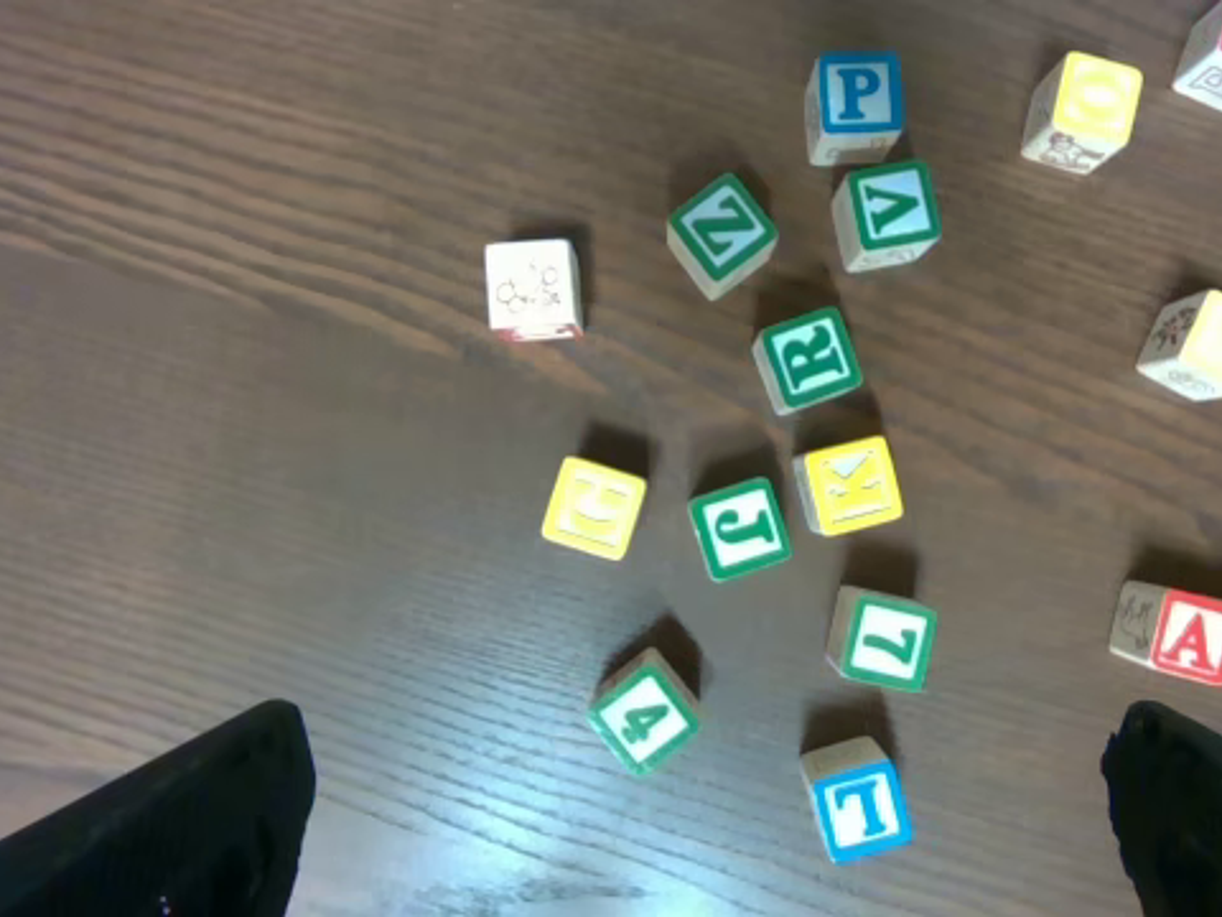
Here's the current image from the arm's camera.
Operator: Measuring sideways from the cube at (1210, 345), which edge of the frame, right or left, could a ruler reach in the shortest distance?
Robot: right
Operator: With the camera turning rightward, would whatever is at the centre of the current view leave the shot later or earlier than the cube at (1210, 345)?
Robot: earlier
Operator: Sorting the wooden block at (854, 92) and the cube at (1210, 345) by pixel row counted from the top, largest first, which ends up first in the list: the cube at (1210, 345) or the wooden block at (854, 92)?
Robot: the cube
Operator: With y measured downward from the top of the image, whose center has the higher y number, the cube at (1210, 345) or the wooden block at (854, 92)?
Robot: the cube
